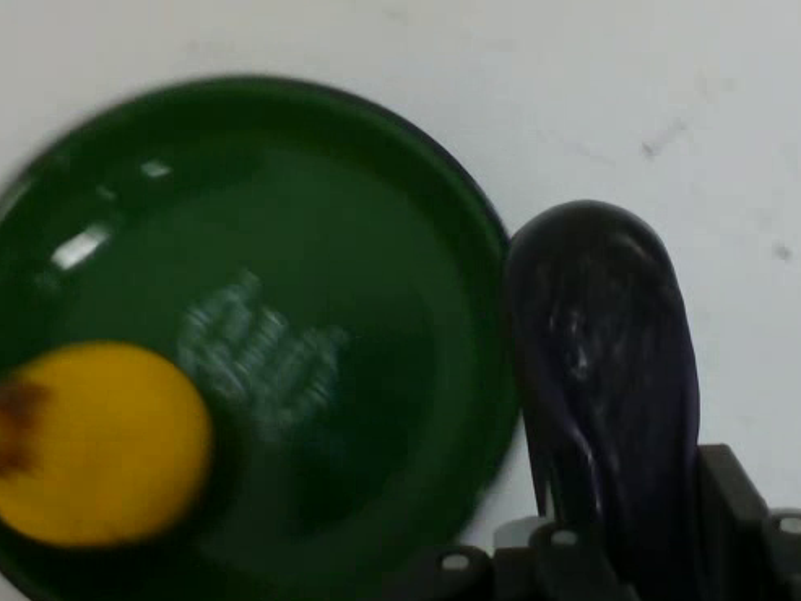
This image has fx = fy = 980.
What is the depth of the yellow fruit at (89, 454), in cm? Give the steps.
Physical size ≈ 7.0 cm
Endpoints: (89, 343), (89, 549)
Size in pixels = 549 − 343 = 206 px
Distance from the camera = focal length × physical size ÷ size in pixels = 980 × 7.0 ÷ 206 = 33.3 cm
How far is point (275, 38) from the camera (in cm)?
40.5
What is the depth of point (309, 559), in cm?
35.6
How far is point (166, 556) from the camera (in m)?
0.35
